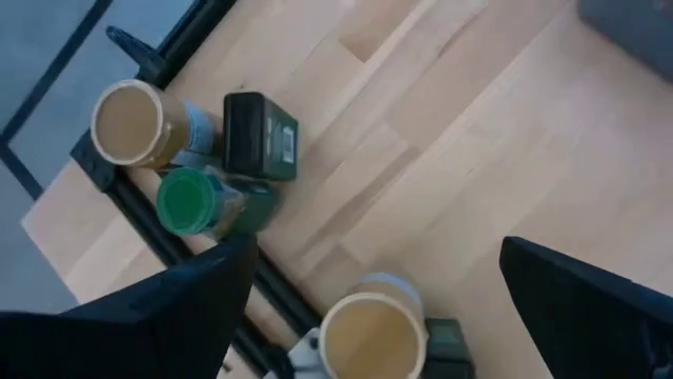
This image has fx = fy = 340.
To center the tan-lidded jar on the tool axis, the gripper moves 0.9 centimeters right and 8.6 centimeters down.
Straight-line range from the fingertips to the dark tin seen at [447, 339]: 17.3 centimeters.
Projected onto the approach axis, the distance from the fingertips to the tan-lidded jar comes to 5.7 centimeters.
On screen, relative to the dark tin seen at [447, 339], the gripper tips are higher.
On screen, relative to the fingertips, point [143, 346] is lower.
